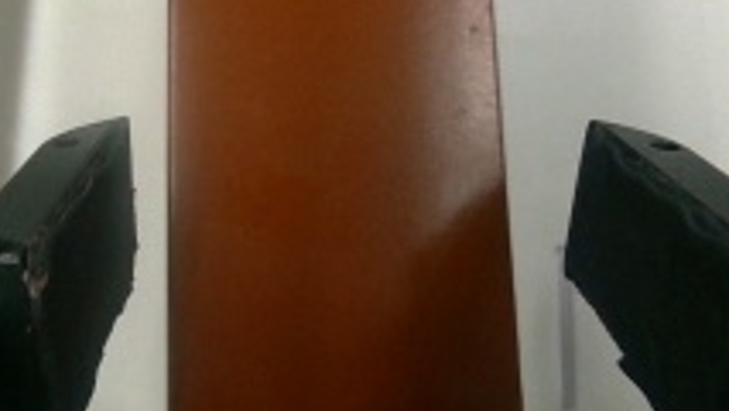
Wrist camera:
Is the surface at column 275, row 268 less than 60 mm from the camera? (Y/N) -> N
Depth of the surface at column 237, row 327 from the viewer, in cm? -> 9.9 cm or so.
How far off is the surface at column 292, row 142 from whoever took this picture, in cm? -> 10.2 cm.
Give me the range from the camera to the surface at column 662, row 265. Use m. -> I'd say 0.084 m.
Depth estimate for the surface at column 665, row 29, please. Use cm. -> It's about 18.1 cm away.
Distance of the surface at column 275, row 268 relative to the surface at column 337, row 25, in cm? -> roughly 3.5 cm
